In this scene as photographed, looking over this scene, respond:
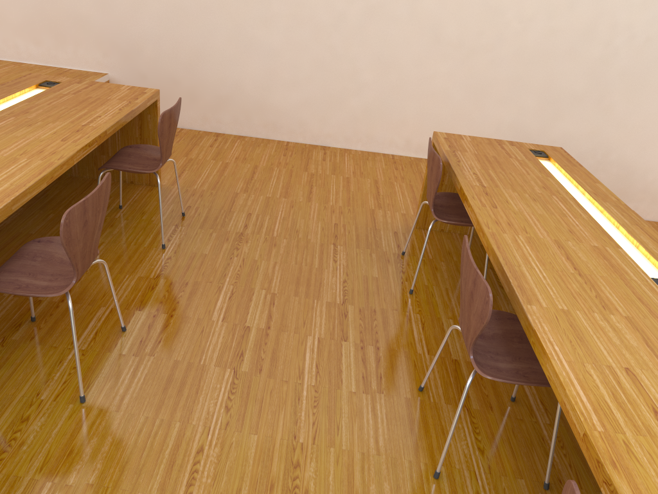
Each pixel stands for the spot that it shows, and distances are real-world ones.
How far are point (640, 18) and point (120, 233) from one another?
4.04 m

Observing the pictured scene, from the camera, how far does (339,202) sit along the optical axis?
3744 millimetres

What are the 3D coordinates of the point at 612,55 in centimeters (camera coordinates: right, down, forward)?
(220, -149, 443)

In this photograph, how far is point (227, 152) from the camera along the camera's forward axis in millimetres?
4365

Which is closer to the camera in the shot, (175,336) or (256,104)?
(175,336)

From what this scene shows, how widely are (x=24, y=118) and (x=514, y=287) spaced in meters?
2.27

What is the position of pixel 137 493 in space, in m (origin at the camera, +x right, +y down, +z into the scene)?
(-0.55, 0.71, 1.65)

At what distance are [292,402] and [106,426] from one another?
624 mm

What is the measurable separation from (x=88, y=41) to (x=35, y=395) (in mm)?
3410

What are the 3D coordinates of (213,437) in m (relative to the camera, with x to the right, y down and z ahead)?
(-0.38, 0.62, 1.87)

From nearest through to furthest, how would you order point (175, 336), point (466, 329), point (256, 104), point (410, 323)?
point (466, 329), point (175, 336), point (410, 323), point (256, 104)

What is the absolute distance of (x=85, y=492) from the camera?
1.63 m

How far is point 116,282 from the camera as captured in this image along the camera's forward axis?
2.60m

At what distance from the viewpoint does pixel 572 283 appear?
182 centimetres

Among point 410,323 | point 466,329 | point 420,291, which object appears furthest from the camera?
point 420,291

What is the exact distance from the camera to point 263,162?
426 centimetres

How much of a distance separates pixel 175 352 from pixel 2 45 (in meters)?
3.62

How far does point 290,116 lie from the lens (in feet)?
15.4

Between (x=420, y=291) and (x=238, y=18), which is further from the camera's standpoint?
(x=238, y=18)

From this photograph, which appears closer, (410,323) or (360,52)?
(410,323)

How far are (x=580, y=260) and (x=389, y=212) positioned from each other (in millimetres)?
1808

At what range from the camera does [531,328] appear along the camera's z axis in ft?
5.20

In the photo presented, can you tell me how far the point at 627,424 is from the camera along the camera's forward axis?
1261 millimetres
